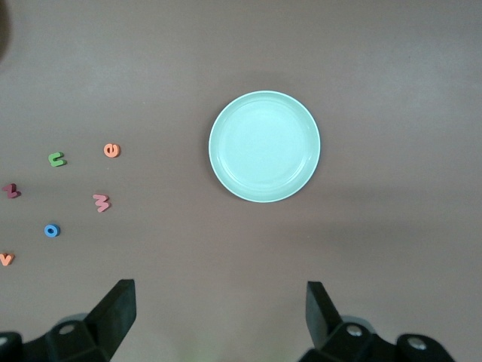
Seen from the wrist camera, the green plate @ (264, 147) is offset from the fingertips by 55 mm to the right.
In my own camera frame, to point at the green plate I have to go up.
